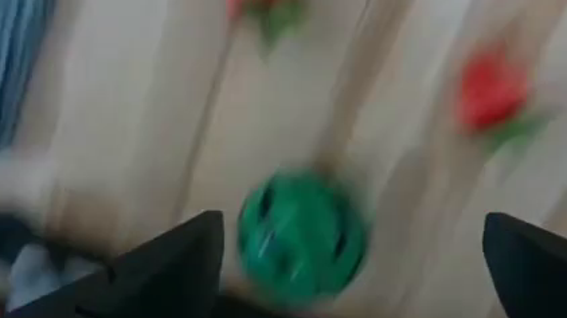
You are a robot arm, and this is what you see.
Operator: Say whether the spot at pixel (321, 167) sits closer to the lens than the striped green ball at (300, 235) does. (Y/N)
Robot: N
Operator: Say whether the spot at pixel (555, 255) sits closer to the lens than the spot at pixel (423, 232) does. (Y/N)
Robot: Y
Operator: Say whether the spot at pixel (219, 163) sits closer to the lens than the spot at pixel (164, 248) does. (Y/N)
Robot: N
Operator: Give the depth of the spot at pixel (298, 26) relative to the camera. Measure in centimetres. Round it. Digits only.
Robot: 20
